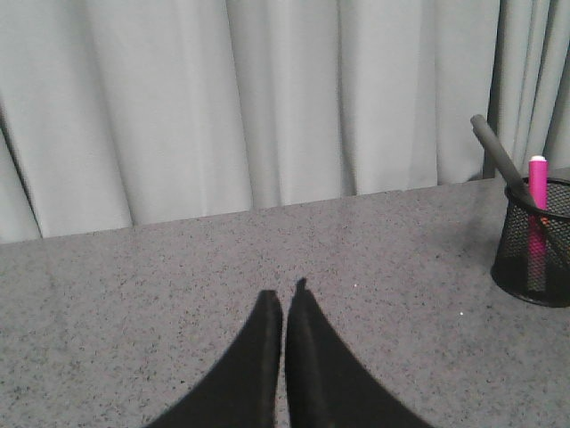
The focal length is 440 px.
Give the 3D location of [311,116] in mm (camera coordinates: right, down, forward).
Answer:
(34, -105, 576)

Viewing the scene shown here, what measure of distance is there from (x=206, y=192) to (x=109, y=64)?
18.5 cm

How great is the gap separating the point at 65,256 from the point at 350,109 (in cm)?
39.6

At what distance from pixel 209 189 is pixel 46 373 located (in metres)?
0.277

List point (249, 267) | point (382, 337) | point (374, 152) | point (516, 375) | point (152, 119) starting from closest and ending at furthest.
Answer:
point (516, 375), point (382, 337), point (249, 267), point (152, 119), point (374, 152)

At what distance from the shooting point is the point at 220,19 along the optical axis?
48.0cm

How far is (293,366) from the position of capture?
9.2cm

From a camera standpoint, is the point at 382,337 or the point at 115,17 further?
the point at 115,17

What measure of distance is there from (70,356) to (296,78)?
38.0 cm

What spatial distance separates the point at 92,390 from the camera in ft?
1.103

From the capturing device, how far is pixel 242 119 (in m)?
0.558

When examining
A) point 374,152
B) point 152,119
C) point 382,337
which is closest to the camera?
point 382,337

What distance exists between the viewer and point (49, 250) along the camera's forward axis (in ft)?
1.699

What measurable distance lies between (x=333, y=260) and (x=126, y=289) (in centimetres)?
21.9

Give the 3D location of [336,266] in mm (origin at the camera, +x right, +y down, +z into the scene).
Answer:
(55, 76, 476)

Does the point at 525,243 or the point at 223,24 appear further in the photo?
the point at 223,24

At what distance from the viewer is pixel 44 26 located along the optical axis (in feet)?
1.473

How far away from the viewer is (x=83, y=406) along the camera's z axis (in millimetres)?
324

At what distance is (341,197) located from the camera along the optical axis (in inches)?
24.80

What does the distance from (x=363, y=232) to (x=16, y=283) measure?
0.387 metres

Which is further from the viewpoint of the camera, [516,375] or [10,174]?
[10,174]

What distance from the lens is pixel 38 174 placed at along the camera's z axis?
1.674ft

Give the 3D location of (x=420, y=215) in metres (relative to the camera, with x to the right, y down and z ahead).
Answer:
(0.178, 0.025, 0.578)
